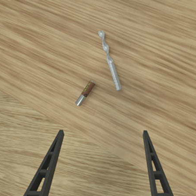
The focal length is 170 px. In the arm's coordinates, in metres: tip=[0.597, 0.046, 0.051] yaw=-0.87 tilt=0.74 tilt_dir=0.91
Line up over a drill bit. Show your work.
Drill bit: pixel (110, 62)
Where the gripper would land if lowered straight down: (122, 119)
Gap right in the image ≈ -0.018 m
Gap up in the image ≈ 0.087 m
Image right, in the arm's axes = (cos(yaw), sin(yaw)) = (cos(-0.87), sin(-0.87)) = (0.645, -0.764)
Image up, in the arm's axes = (-sin(yaw), cos(yaw)) = (0.764, 0.645)
Move = gap right × image right + gap up × image up = -0.018 × (0.645, -0.764) + 0.087 × (0.764, 0.645) = (0.055, 0.070) m
New position = tip + move = (0.597, 0.046) + (0.055, 0.070) = (0.652, 0.116) m
Distance to move = √(0.055² + 0.070²) = 0.089 m
Already lined up (within 0.02 m)? 0.089 ≥ 0.02, so no
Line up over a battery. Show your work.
Battery: pixel (85, 93)
Where the gripper would land if lowered straight down: (122, 119)
Gap right in the image ≈ -0.058 m
Gap up in the image ≈ 0.041 m
Image right, in the arm's axes = (cos(yaw), sin(yaw)) = (cos(-0.87), sin(-0.87)) = (0.645, -0.764)
Image up, in the arm's axes = (-sin(yaw), cos(yaw)) = (0.764, 0.645)
Move = gap right × image right + gap up × image up = -0.058 × (0.645, -0.764) + 0.041 × (0.764, 0.645) = (-0.006, 0.071) m
New position = tip + move = (0.597, 0.046) + (-0.006, 0.071) = (0.591, 0.117) m
Distance to move = √((-0.006)² + 0.071²) = 0.071 m
Already lined up (within 0.02 m)? 0.071 ≥ 0.02, so no
